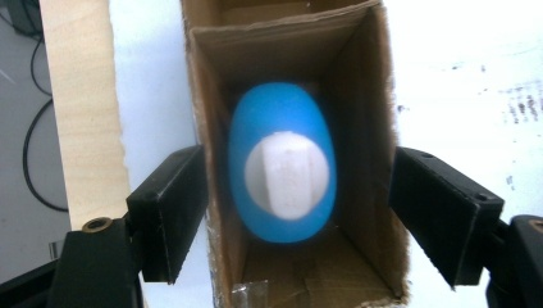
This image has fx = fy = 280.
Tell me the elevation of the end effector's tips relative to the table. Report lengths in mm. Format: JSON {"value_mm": 191}
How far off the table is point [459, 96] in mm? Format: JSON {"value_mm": 0}
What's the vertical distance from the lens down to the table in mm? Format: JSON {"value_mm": 305}
